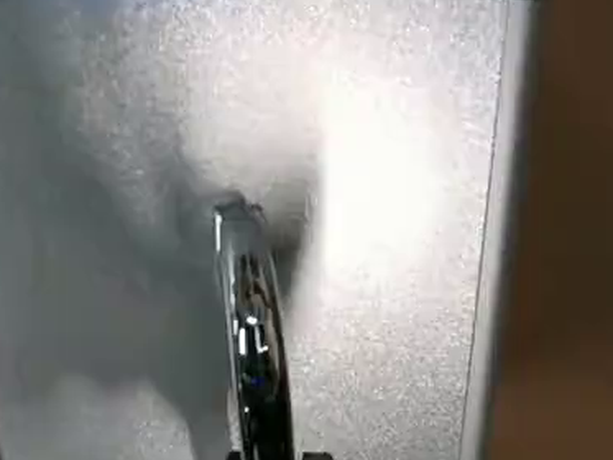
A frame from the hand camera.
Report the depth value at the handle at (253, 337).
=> Looks like 12.4 cm.
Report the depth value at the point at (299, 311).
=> Looks like 15.8 cm.
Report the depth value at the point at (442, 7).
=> Looks like 13.6 cm.
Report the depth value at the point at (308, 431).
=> Looks like 17.1 cm.
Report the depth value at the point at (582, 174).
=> Looks like 30.5 cm.
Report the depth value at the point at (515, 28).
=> Looks like 13.9 cm.
